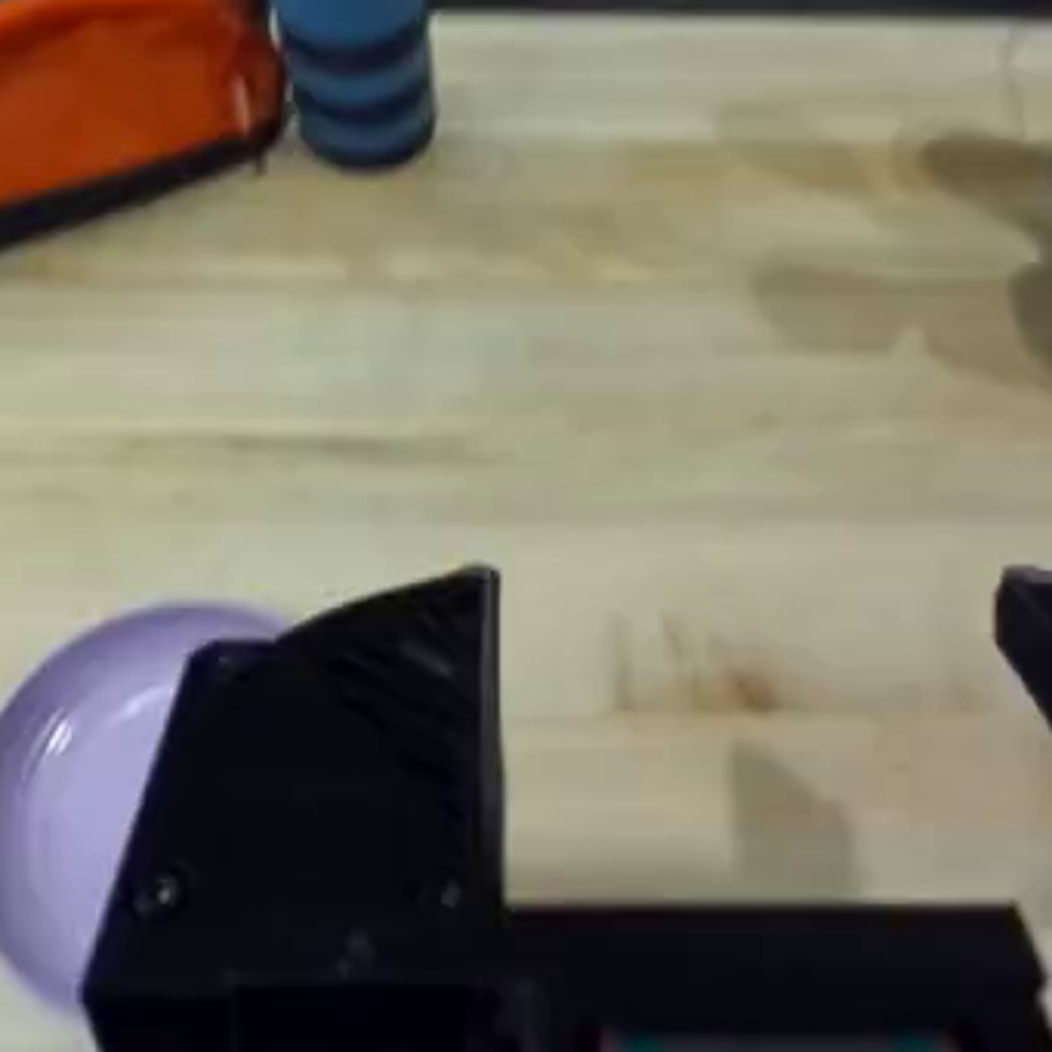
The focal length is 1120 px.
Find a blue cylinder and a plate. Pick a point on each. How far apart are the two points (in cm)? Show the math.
Blue cylinder: pixel (353, 53), depth ≈ 53.5 cm
Plate: pixel (81, 791), depth ≈ 49.0 cm
Difference across the image ≈ 35.8 cm
Depth difference = 53.5 - 49.0 = 4.5 cm
Distance = √(difference across the image² + depth difference²) = √(35.8² + 4.5²) = 36.1 cm
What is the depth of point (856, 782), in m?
0.49
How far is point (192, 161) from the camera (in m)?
0.60
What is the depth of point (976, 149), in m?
0.62
